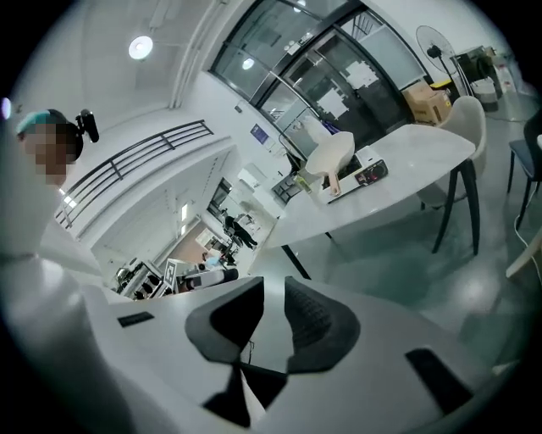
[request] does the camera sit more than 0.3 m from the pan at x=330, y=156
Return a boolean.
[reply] True
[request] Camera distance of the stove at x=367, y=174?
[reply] 44.7 cm.
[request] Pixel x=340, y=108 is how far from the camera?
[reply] 192.4 cm.
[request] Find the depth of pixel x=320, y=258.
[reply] 141.7 cm.
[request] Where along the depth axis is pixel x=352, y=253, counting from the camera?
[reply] 111.4 cm.
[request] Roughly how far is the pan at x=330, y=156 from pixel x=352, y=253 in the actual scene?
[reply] 97.5 cm.
